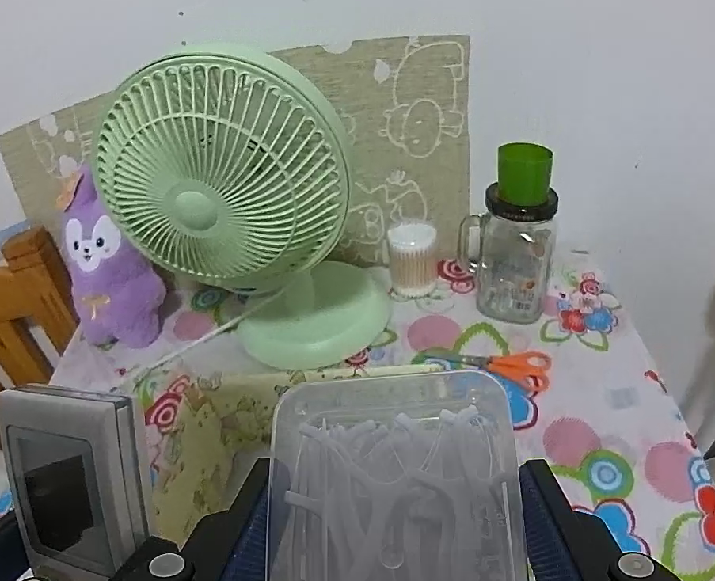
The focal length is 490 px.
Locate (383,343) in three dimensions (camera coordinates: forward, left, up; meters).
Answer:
(0.506, -0.027, -0.055)

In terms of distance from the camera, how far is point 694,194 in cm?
56.1

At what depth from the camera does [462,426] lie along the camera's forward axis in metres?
0.115

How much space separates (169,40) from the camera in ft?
1.493

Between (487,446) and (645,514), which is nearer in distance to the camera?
(487,446)

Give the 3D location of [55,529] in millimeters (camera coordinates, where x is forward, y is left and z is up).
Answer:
(104, 85, -62)

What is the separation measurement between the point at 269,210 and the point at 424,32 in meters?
0.282

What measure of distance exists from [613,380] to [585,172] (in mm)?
274

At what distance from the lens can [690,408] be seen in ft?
2.763

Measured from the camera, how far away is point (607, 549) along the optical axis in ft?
0.232

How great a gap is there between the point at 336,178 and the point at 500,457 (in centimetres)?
26.7

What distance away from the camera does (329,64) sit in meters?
0.484

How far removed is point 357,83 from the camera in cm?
49.7

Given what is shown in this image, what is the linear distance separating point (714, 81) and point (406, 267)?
475 mm

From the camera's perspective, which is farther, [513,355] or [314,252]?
[513,355]

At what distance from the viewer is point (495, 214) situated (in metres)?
0.445

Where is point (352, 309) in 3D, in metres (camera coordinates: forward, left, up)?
(0.526, 0.005, -0.020)

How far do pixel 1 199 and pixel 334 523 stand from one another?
27.21 inches

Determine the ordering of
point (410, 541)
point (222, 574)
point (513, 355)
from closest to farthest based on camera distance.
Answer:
point (222, 574)
point (410, 541)
point (513, 355)

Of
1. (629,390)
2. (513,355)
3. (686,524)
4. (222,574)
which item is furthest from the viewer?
(513,355)

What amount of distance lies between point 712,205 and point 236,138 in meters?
0.647

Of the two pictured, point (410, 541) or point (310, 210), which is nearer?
point (410, 541)

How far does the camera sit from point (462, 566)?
94mm
